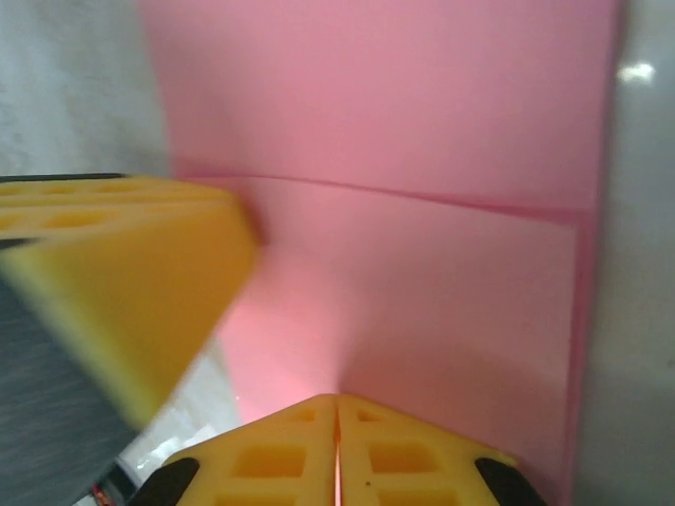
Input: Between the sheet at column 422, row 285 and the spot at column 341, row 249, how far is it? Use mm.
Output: 18 mm
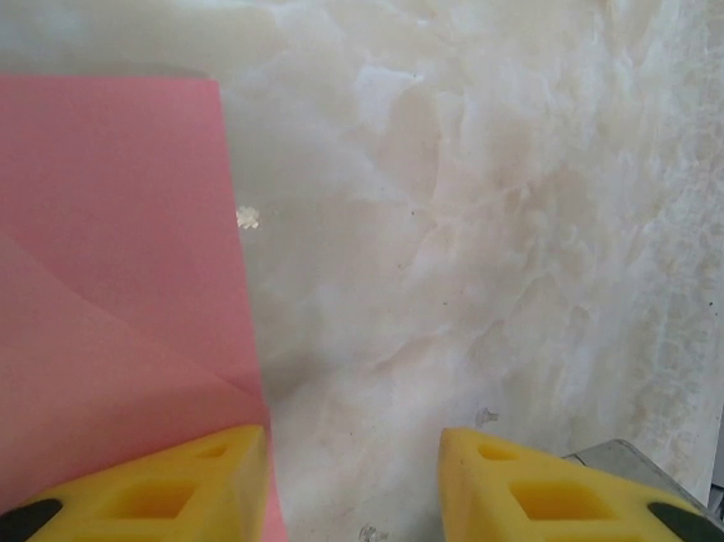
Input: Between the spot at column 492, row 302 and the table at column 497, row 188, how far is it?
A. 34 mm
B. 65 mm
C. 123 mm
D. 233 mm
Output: A.
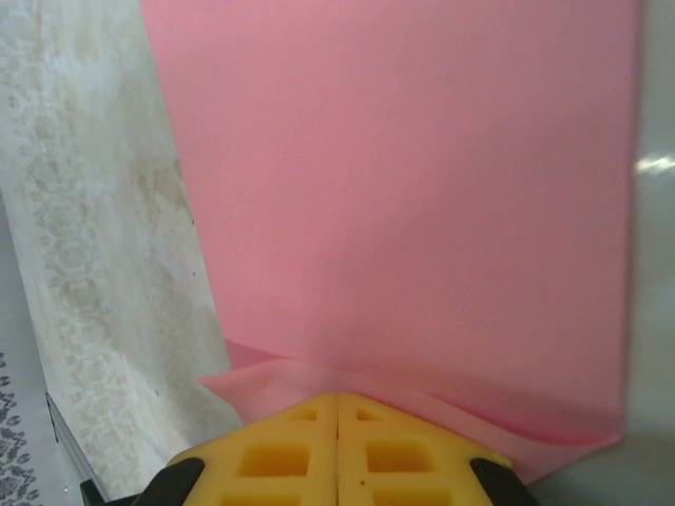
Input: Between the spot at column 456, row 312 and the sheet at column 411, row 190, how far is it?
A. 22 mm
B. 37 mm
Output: A.
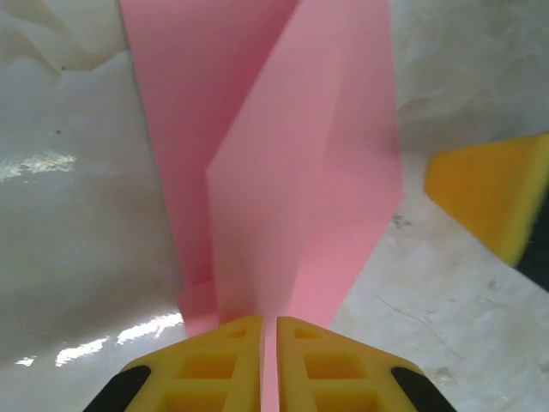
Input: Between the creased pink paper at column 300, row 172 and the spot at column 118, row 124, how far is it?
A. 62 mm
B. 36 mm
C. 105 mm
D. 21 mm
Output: A.
